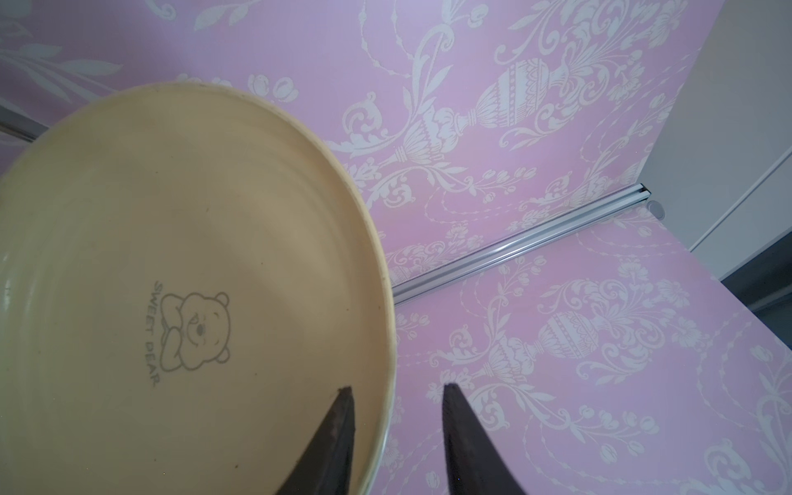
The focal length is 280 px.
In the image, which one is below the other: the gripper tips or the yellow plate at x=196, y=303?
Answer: The gripper tips appear below the yellow plate at x=196, y=303 in the image.
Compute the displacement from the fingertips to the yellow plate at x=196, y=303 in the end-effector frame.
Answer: I'd say 0.096 meters to the left, 0.005 meters up and 0.042 meters forward.
